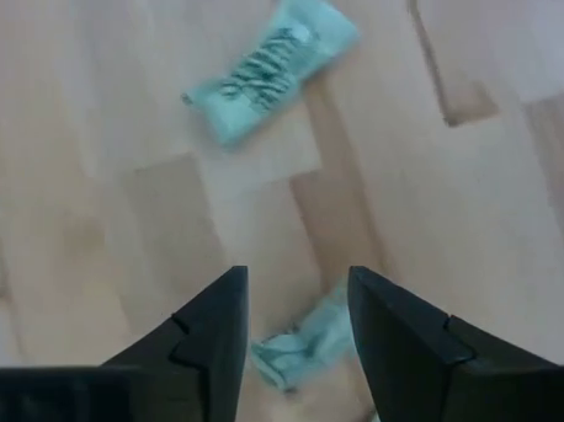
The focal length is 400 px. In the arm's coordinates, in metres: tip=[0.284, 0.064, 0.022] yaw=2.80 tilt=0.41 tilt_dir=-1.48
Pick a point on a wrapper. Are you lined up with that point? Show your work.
Wrapper: at (302, 351)
Where the gripper would land: (315, 273)
Error right in the image ≈ -0.004 m
Error up in the image ≈ -0.027 m
Image right, in the arm's axes = (cos(yaw), sin(yaw)) = (cos(2.80), sin(2.80)) = (-0.942, 0.335)
Image up, in the arm's axes = (-sin(yaw), cos(yaw)) = (-0.335, -0.942)
Move = error right × image right + error up × image up = -0.004 × (-0.942, 0.335) + (-0.027) × (-0.335, -0.942) = (0.013, 0.024) m
Goal = tip + move = (0.284, 0.064) + (0.013, 0.024) = (0.297, 0.088) m
Length of the move = √(0.013² + 0.024²) = 0.027 m
Lined up (within 0.02 m)? 0.027 ≥ 0.02, so no
